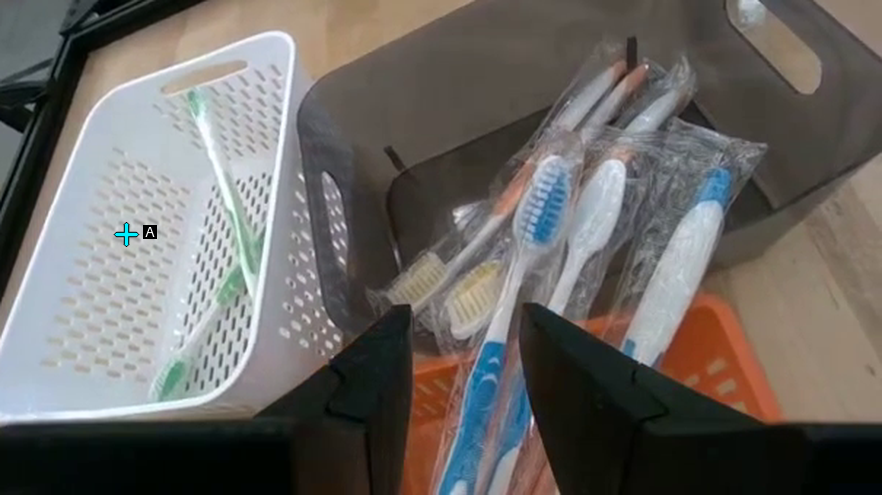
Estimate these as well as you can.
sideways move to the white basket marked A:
Left 18.9 centimetres.
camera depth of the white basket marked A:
28.5 centimetres.
